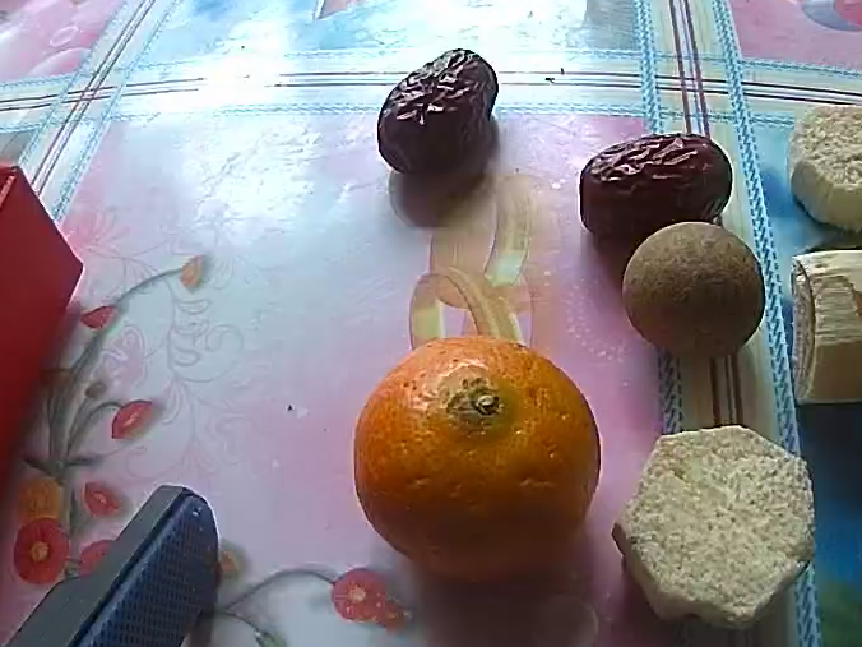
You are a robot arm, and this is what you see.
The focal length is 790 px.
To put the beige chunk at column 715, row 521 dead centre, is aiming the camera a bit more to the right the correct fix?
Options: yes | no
yes
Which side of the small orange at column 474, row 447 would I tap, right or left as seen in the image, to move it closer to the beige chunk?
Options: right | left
left
